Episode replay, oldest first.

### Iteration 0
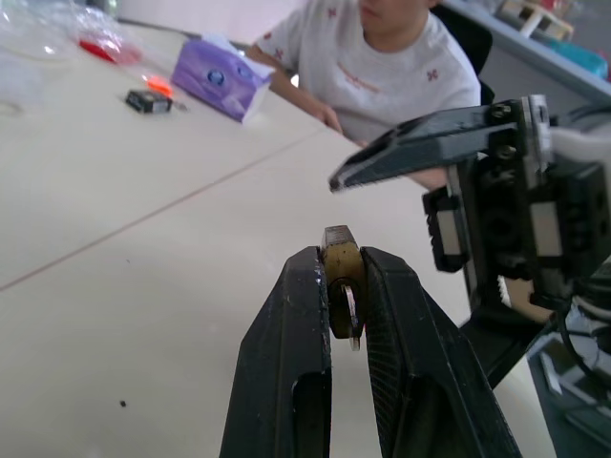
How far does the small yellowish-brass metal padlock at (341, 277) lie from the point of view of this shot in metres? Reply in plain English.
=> The z-distance from the camera to the small yellowish-brass metal padlock at (341, 277) is 0.091 m.
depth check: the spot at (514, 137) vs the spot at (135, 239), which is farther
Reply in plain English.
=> Seen from the camera, of the spot at (514, 137) and the spot at (135, 239) the further one is the spot at (135, 239).
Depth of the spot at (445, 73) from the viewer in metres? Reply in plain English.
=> The distance from the camera to the spot at (445, 73) is 0.846 m.
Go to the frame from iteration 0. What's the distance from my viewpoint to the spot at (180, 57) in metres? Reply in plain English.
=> The spot at (180, 57) is at a depth of 0.475 m.
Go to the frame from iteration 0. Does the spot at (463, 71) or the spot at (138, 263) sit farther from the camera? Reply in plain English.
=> Comparing the spot at (138, 263) and the spot at (463, 71), the more distant object is the spot at (463, 71).

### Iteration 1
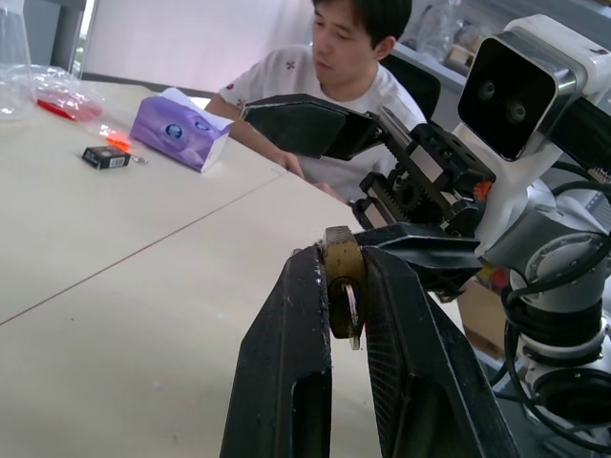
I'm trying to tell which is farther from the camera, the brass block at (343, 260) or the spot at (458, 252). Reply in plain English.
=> As for the brass block at (343, 260) and the spot at (458, 252), the farther away is the spot at (458, 252).
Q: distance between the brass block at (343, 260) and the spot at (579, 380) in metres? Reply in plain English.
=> Between the brass block at (343, 260) and the spot at (579, 380), the distance is 0.270 m.
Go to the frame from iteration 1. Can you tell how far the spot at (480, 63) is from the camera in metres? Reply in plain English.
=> The distance from the camera to the spot at (480, 63) is 0.148 m.
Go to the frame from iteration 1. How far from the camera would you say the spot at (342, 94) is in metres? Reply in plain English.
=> From where the picture was taken, the spot at (342, 94) is about 0.908 m away.
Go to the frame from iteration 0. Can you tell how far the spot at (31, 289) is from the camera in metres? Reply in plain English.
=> The range from the camera to the spot at (31, 289) is 0.198 m.
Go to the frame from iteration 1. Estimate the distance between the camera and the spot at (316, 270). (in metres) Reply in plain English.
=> The spot at (316, 270) is at a depth of 0.084 m.
